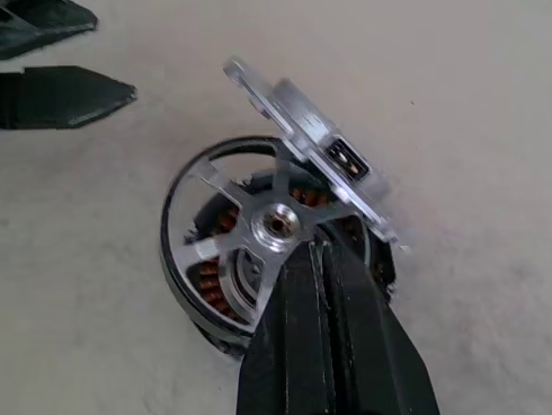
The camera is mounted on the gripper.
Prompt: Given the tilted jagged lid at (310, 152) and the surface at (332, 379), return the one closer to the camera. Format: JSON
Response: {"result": "surface at (332, 379)"}

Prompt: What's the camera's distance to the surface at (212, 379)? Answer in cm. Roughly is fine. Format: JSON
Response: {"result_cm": 18}

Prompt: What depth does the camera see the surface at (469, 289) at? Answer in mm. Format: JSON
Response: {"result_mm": 197}

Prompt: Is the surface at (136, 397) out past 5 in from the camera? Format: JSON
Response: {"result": true}

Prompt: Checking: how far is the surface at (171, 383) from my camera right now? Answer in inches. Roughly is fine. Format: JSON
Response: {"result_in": 7}

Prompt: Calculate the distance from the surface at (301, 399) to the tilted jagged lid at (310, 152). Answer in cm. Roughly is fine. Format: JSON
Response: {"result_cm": 9}

